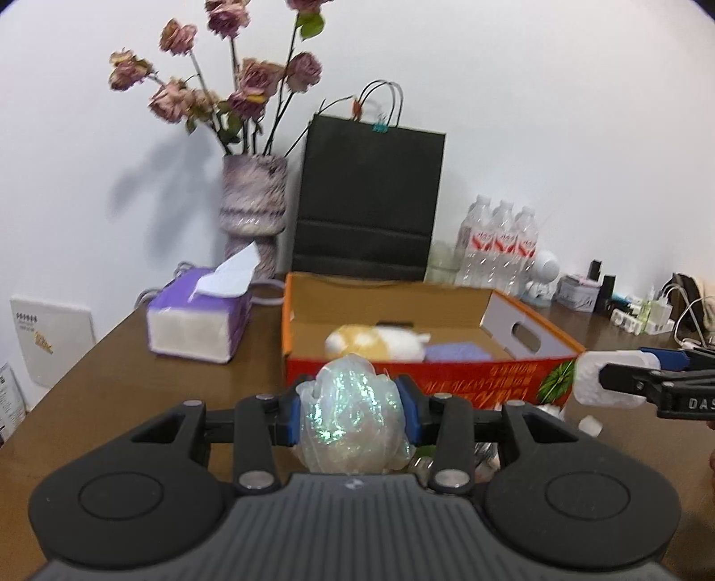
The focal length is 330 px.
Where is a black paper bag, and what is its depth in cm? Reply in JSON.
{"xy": [366, 214], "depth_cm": 59.4}
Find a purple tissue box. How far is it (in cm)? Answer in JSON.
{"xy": [199, 319], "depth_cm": 32.4}
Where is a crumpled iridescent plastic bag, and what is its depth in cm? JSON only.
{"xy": [351, 421], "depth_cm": 11.5}
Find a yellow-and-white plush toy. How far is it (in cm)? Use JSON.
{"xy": [376, 342], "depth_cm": 32.6}
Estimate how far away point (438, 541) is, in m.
0.042
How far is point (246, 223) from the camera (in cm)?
56.3
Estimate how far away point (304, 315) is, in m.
0.478
